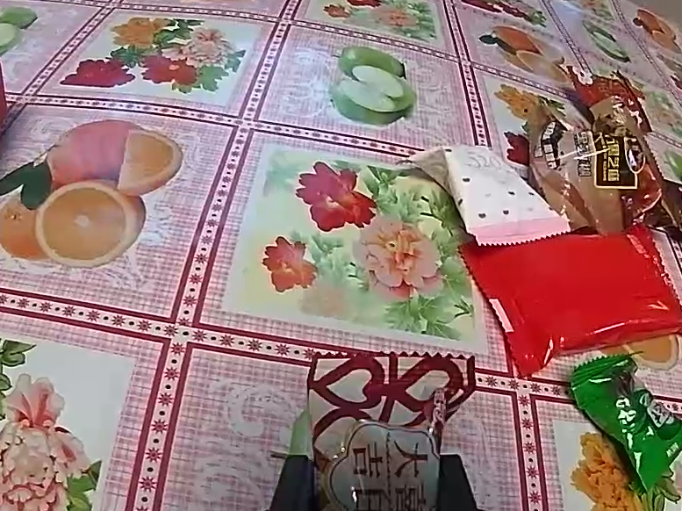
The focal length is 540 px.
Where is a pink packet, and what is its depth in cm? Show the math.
Position in the image: (496, 201)
Opposite edges: (436, 148), (532, 240)
Size in pixels = √((532 - 436)² + (240 - 148)²) = 133 px
Real size ≈ 5.8 cm
Depth = focal length · real size / size in pixels = 540 · 5.8 / 133 = 23.5 cm
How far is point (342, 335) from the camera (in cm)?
18.9
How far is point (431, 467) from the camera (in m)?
0.112
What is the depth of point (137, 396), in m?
0.156
